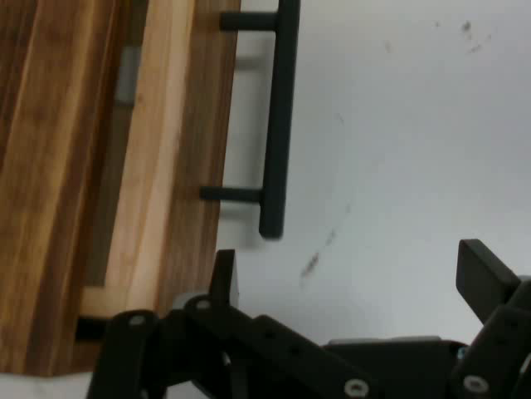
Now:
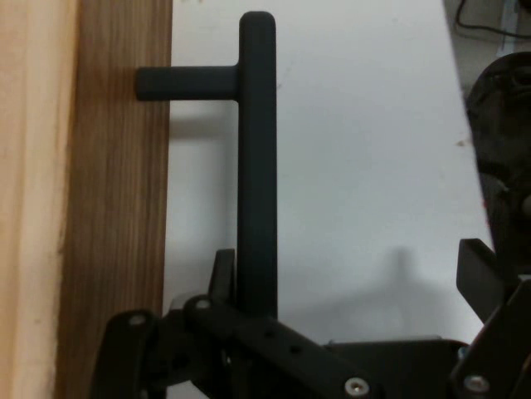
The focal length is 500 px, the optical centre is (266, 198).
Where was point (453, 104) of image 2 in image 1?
out of view
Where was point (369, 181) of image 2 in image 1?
out of view
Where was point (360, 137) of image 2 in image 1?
out of view
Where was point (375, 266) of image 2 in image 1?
out of view
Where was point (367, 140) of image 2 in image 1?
out of view
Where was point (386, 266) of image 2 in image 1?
out of view
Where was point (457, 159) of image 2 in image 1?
out of view
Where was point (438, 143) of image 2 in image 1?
out of view
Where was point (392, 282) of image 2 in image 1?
out of view
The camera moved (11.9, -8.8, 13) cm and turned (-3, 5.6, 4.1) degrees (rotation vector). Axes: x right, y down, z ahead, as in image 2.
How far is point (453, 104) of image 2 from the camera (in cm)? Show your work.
Match in image 1: out of view, so can't triangulate
Depth: about 25.2 cm
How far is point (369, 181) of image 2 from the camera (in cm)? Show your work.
Match in image 1: out of view, so can't triangulate
Depth: about 24.7 cm
